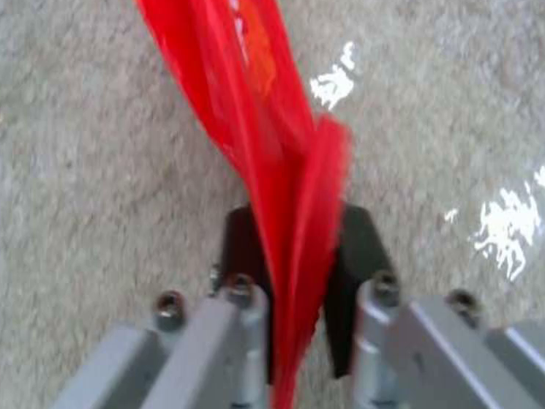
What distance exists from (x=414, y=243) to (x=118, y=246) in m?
0.101

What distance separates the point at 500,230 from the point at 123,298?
0.412 feet

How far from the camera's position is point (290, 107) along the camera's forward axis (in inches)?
4.14

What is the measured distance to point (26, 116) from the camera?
13.0cm

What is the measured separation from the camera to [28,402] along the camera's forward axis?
112 mm

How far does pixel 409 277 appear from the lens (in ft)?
0.394

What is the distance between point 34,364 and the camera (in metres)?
0.113

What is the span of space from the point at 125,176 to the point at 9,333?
0.054 meters

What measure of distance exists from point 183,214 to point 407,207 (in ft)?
0.256

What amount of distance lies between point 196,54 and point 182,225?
4.4 cm

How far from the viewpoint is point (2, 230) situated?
0.400 ft

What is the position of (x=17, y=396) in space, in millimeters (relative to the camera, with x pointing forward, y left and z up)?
(112, 83, -47)

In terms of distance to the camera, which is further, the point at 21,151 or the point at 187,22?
the point at 21,151

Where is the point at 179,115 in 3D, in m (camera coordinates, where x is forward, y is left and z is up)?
(0.135, 0.036, 0.025)

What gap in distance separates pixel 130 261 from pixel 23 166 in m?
0.050

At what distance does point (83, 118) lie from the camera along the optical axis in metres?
0.131

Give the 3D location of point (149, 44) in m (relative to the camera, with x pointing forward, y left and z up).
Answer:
(0.143, 0.050, 0.049)

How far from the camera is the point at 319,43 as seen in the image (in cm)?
13.9

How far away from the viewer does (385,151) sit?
12.8cm

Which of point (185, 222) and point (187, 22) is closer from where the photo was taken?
point (187, 22)
